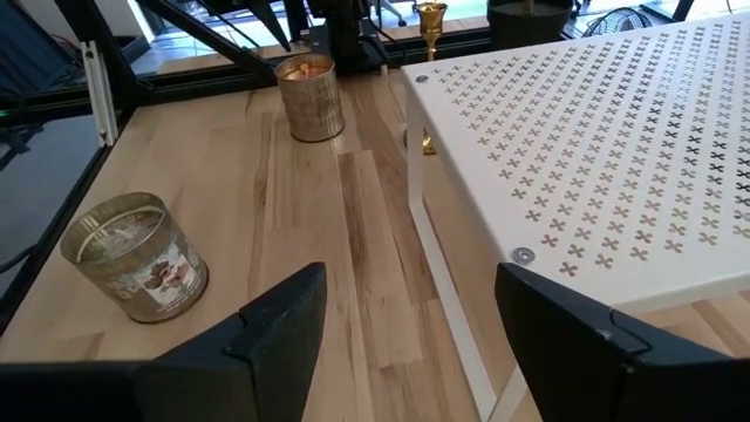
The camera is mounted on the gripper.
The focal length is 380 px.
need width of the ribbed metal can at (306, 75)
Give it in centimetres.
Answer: around 7.0 centimetres
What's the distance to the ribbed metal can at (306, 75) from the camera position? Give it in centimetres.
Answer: around 49.4 centimetres
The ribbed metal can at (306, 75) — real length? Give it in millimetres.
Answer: around 113 millimetres
